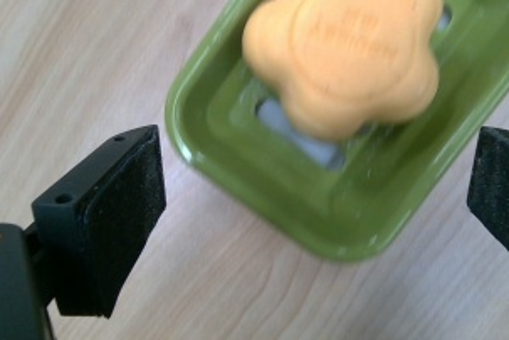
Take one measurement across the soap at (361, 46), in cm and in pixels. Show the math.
Real size: about 5.9 cm
Endpoints: (254, 10), (437, 73)
Apparent size = sqrt((437 - 254)^2 + (73 - 10)^2) = 194 px
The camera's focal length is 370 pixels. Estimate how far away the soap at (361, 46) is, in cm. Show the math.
Distance = focal length * real size / apparent size = 370 * 5.9 / 194 = 11.3 cm
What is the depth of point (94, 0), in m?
0.156
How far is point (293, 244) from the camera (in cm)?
15.7
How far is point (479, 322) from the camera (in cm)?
15.5
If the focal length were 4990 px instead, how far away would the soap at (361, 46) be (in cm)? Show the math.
Distance = focal length * real size / apparent size = 4990 * 5.9 / 194 = 151.8 cm
